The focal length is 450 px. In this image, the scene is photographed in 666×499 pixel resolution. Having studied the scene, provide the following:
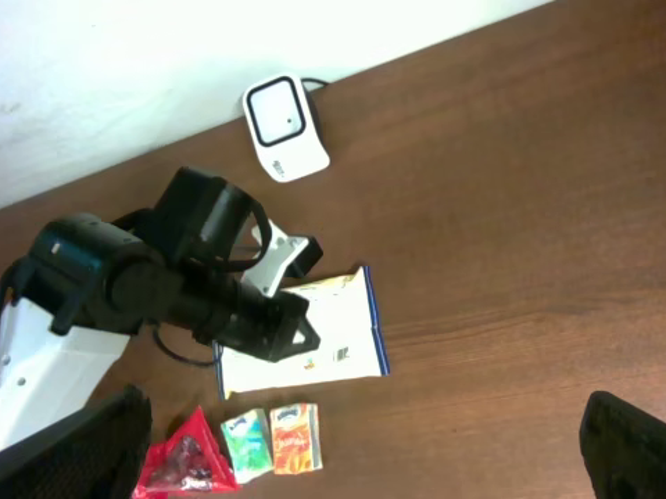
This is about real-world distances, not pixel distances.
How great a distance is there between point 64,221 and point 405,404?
1.276 feet

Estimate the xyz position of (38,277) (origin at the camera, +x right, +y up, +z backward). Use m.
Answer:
(-0.193, -0.019, -0.307)

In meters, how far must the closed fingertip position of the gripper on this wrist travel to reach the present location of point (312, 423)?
0.482

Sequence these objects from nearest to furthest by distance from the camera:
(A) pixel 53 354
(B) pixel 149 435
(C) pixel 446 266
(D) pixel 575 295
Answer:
(B) pixel 149 435
(A) pixel 53 354
(D) pixel 575 295
(C) pixel 446 266

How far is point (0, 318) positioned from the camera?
0.312m

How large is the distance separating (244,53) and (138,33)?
0.442 feet

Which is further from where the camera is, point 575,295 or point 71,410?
point 575,295

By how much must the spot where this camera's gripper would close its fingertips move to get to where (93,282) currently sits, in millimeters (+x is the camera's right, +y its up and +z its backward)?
(-153, 14, -192)

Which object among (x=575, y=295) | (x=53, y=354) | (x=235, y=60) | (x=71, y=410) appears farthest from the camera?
(x=235, y=60)

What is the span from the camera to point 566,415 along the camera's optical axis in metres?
0.455

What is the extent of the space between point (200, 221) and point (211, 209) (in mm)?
13

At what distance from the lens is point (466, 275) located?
53.7cm

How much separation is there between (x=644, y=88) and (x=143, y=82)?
2.204 ft

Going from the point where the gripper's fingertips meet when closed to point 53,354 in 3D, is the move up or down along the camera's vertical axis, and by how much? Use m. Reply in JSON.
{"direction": "down", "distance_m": 0.030}

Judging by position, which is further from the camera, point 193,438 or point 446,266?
point 193,438

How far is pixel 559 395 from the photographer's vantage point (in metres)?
0.462

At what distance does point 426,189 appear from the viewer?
1.937 ft

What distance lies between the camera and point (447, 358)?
51.6 cm

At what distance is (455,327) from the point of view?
1.717 feet

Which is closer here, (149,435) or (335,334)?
(149,435)

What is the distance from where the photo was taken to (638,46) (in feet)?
1.781

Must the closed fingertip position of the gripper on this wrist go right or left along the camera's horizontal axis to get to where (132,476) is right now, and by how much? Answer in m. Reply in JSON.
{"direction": "left", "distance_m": 0.046}

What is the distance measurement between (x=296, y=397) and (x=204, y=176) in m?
0.325

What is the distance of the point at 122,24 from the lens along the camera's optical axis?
1.883 feet

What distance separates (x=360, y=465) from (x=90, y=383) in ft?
1.061

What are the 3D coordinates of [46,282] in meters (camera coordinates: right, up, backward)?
(-0.185, -0.021, -0.303)

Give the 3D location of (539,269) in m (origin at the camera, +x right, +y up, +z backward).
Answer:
(0.240, -0.024, -0.508)
